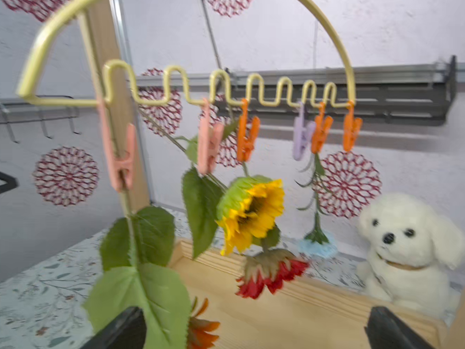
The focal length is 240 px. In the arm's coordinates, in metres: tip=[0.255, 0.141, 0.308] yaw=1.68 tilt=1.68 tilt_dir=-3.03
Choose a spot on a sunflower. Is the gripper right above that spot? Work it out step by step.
Sunflower: pixel (255, 190)
Where the gripper would land: below the image
Offset right in the image ≈ -0.003 m
Offset up in the image ≈ 0.147 m
Image right, in the arm's axes = (cos(yaw), sin(yaw)) = (cos(1.68), sin(1.68)) = (-0.109, 0.994)
Image up, in the arm's axes = (-sin(yaw), cos(yaw)) = (-0.994, -0.109)
Move = offset right * image right + offset up * image up = -0.003 * (-0.109, 0.994) + 0.147 * (-0.994, -0.109) = (-0.146, -0.019) m
Goal = tip + move = (0.255, 0.141) + (-0.146, -0.019) = (0.109, 0.122) m
Length of the move = sqrt((-0.146)^2 + (-0.019)^2) = 0.147 m
Lined up (within 0.02 m)? 0.147 >= 0.02, so no
